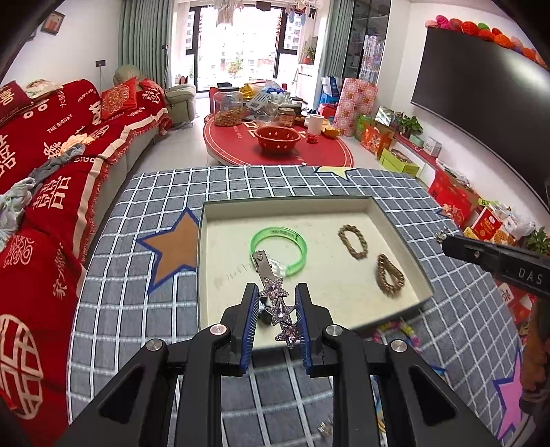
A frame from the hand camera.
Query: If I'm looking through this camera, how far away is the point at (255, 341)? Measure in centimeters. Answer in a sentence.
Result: It's about 20.0 cm away.
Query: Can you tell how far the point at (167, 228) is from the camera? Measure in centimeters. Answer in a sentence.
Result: It's about 29.9 cm away.
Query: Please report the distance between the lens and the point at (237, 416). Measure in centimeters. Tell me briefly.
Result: About 14.4 cm from the camera.
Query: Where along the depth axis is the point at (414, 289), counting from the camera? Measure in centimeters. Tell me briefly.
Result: About 25.9 cm from the camera.
